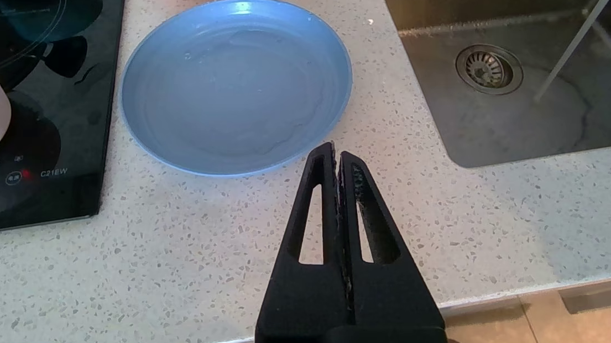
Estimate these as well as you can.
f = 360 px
How far does the camera sit from the point at <166, 287>?
(A) 0.171 m (B) 0.266 m
Answer: B
is the camera less than 0.9 m away from the point at <87, 86>
(A) No (B) Yes
Answer: B
Has the point at <145, 73> got more than 0.18 m of space between it and the camera?
(A) No (B) Yes
Answer: B
Is it the point at <174, 77> or the point at <487, 15> that's farther from the camera?
(A) the point at <487, 15> (B) the point at <174, 77>
Answer: A
